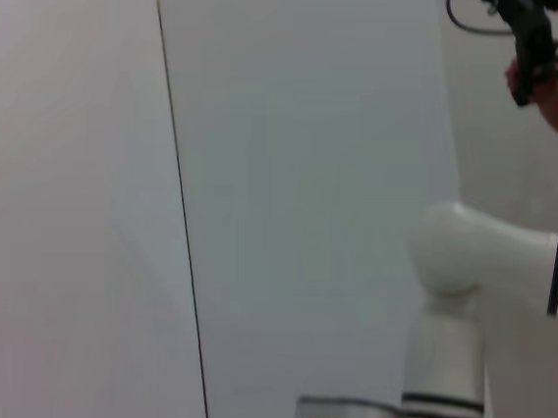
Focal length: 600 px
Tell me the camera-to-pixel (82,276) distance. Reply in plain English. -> 62.2cm, roughly.
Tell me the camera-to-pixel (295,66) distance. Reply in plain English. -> 84.5cm, roughly.
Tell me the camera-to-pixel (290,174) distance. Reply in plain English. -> 83.8cm, roughly.
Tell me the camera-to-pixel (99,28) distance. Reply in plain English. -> 72.0cm, roughly.
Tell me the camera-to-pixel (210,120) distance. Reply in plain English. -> 86.3cm, roughly.
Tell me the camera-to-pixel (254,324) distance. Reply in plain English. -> 83.8cm, roughly.
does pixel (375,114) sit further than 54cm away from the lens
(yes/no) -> yes
